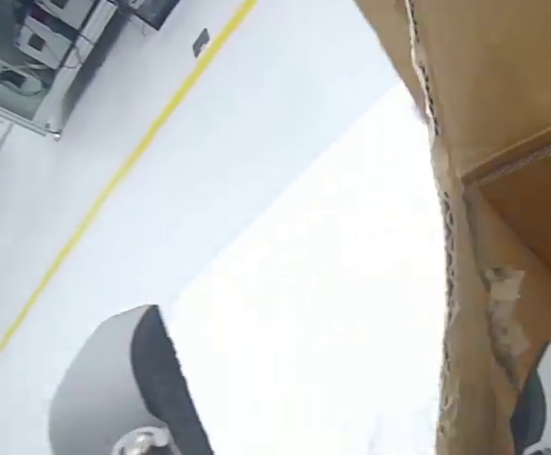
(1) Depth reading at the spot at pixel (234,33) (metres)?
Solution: 2.22 m.
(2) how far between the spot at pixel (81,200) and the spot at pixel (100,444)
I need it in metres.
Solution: 3.01 m.
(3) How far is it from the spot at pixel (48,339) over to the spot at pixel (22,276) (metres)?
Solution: 0.77 m.
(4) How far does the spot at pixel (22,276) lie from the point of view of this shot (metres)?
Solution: 3.25 m.
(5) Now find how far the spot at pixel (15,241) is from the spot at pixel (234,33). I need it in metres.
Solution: 2.33 m.
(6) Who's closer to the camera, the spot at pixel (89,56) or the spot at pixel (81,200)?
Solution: The spot at pixel (81,200).
